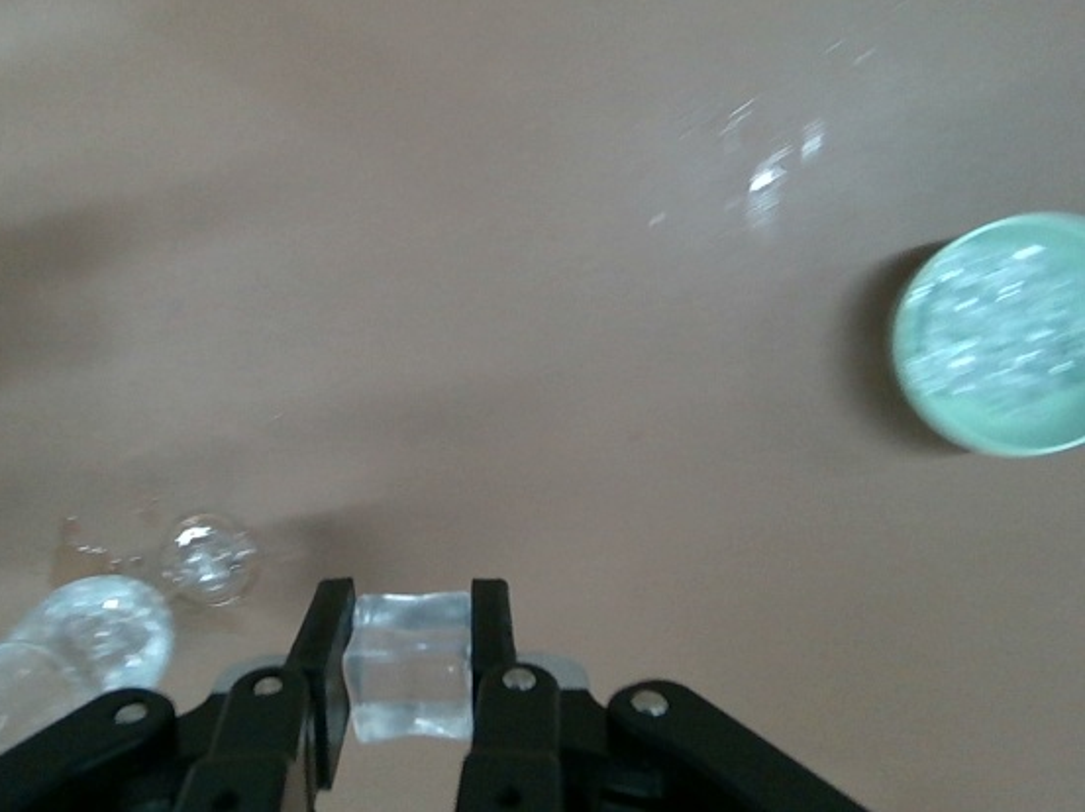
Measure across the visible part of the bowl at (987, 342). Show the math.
Real size ≈ 13.2 cm
Edges: (987, 224), (987, 452)
Size in the image = 452 − 224 = 228 px
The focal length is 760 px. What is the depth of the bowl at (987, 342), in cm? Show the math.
Depth = focal length × real size / size in the image = 760 × 13.2 / 228 = 44.0 cm
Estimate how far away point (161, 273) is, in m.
0.542
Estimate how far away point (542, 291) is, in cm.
50.9
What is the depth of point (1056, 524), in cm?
48.0
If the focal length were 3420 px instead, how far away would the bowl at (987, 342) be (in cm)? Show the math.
Depth = focal length × real size / size in the image = 3420 × 13.2 / 228 = 198.0 cm
